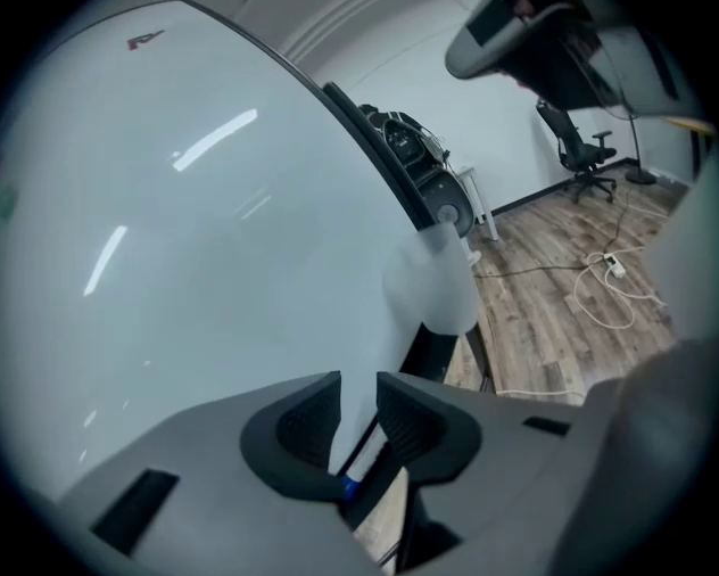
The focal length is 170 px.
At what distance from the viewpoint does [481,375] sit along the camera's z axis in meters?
0.47

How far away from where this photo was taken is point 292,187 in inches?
4.92

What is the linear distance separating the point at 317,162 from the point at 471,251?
202.1cm

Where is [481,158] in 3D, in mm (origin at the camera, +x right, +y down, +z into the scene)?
(1416, -1496, 1455)

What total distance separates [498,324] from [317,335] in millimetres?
1252

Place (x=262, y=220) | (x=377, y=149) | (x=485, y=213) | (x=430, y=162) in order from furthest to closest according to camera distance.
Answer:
(x=485, y=213) > (x=430, y=162) > (x=377, y=149) > (x=262, y=220)

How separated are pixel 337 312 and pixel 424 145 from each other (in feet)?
4.00

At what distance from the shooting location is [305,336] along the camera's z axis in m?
0.12

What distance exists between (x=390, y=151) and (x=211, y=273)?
25.5 centimetres

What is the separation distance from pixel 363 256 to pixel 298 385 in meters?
0.12

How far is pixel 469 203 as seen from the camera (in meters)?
0.91

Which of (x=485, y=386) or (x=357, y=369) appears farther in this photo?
(x=485, y=386)

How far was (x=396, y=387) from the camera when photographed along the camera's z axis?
8.5cm

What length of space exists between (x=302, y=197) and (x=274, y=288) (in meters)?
0.08

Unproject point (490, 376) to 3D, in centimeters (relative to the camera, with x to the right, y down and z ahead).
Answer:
(45.0, 30.3, 46.7)

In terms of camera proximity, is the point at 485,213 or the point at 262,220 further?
the point at 485,213

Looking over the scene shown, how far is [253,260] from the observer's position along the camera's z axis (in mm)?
103

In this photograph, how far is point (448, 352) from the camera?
16.6 centimetres

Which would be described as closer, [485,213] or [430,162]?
[430,162]

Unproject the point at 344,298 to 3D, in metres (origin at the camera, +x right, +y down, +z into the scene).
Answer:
(-0.013, 0.009, 0.146)

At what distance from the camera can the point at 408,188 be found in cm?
22.1

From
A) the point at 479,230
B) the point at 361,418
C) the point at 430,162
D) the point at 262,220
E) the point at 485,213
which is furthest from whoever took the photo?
the point at 479,230

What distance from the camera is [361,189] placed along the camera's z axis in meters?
0.17
